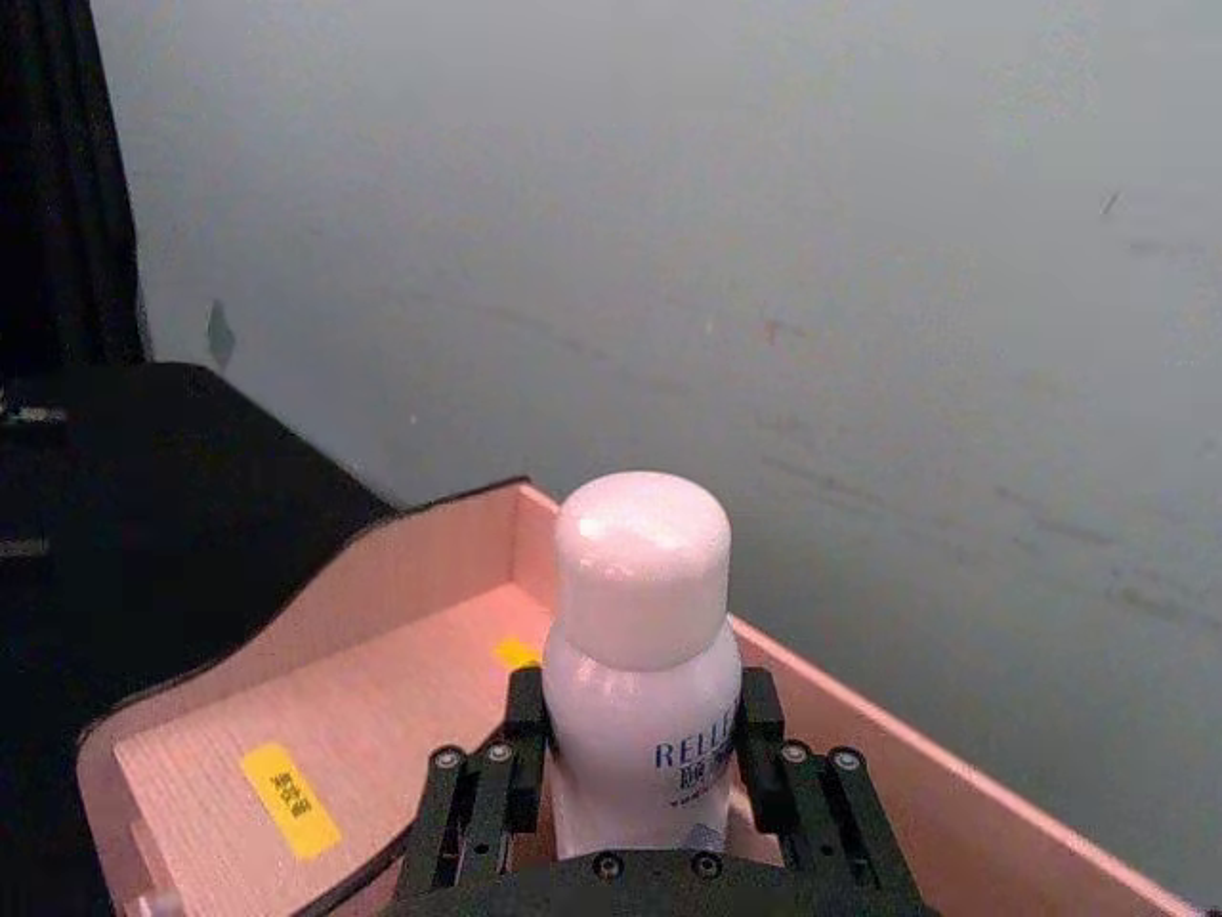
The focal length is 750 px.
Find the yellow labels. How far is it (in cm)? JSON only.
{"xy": [289, 799], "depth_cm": 24.4}
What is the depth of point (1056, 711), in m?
0.284
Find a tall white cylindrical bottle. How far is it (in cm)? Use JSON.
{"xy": [640, 707], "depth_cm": 13.4}
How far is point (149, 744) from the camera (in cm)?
25.7
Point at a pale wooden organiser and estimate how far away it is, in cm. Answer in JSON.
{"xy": [382, 574], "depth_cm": 31.0}
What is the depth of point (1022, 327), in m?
0.256
